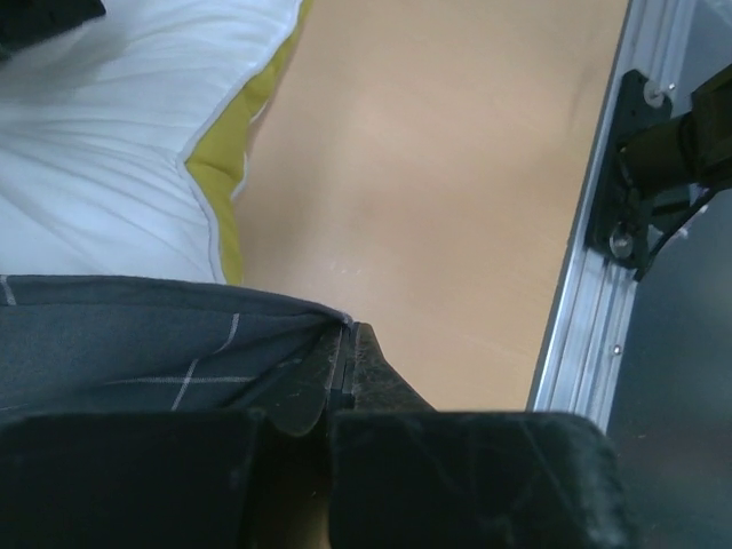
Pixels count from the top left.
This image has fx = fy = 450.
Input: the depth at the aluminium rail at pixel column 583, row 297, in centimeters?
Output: 40 centimeters
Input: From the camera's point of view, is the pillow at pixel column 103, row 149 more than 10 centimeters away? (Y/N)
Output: Y
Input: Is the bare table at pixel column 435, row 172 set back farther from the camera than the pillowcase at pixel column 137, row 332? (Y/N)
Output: Y
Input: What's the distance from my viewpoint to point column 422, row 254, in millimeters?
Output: 329 millimeters
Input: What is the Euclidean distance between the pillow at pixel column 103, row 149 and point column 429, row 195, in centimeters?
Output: 21 centimeters
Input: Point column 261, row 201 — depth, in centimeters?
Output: 28 centimeters
